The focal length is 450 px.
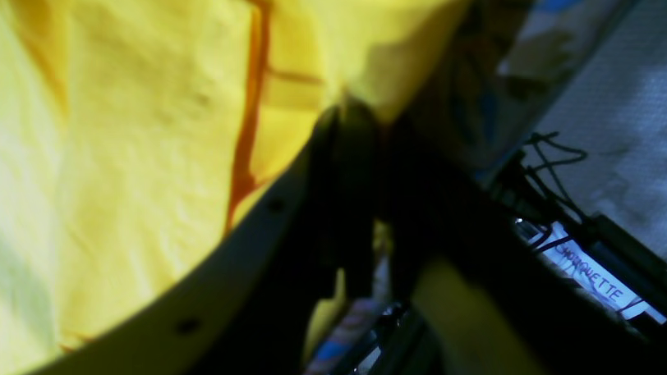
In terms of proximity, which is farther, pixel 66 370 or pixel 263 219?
pixel 263 219

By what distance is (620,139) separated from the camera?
0.73 metres

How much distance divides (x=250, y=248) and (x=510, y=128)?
0.07 metres

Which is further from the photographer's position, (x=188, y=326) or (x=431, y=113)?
(x=431, y=113)

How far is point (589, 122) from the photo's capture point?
74.4 cm

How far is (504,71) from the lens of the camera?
101 millimetres

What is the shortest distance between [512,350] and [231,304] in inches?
1.46

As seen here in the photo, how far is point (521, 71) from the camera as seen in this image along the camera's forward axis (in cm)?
10.0

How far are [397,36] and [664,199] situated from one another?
2.747ft

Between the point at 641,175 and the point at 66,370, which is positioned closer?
the point at 66,370

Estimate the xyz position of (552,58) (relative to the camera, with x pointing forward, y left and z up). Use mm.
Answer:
(97, -50, 29)

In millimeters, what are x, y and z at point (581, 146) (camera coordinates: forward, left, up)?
(767, -445, 73)

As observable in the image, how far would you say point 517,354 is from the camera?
0.05 meters

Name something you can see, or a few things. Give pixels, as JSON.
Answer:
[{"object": "labelled box", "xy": [591, 279]}]

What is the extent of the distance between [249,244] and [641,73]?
80.7 centimetres

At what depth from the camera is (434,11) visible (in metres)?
0.10

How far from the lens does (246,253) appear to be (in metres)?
0.07

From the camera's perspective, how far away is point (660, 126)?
687 mm
